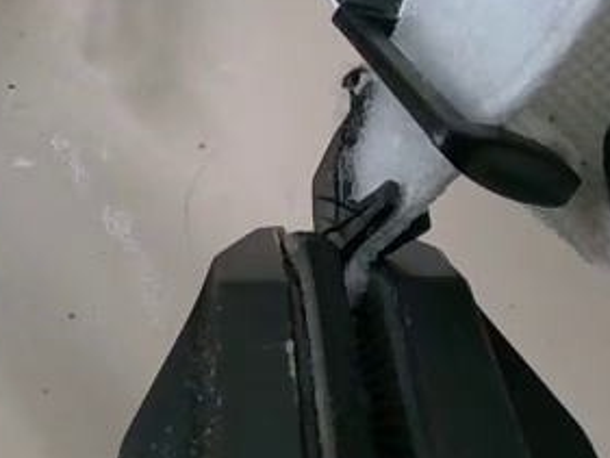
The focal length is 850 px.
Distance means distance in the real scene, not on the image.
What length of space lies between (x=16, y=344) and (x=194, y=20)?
9.9 cm

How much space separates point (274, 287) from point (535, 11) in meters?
0.032

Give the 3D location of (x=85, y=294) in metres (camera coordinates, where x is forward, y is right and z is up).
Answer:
(0.208, -0.054, -0.016)

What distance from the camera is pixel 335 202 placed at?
89mm

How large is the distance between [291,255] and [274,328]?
1.3 cm

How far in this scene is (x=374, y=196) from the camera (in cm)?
8.3

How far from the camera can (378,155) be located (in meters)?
0.085

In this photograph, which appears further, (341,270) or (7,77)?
(7,77)

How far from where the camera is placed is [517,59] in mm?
70

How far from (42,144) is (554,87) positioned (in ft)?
0.558

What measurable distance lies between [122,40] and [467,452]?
0.156 metres

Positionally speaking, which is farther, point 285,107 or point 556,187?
point 285,107

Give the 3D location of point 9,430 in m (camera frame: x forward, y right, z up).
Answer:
(0.226, -0.078, -0.053)

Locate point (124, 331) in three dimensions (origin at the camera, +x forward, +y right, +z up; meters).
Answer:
(0.202, -0.043, -0.024)

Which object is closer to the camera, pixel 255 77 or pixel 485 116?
pixel 485 116

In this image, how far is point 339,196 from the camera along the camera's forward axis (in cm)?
8.8

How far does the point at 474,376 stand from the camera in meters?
0.070

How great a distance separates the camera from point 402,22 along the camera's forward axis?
0.082 m

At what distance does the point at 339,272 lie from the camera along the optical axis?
3.16 inches

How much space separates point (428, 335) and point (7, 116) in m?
0.178

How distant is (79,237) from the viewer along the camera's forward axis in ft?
0.686
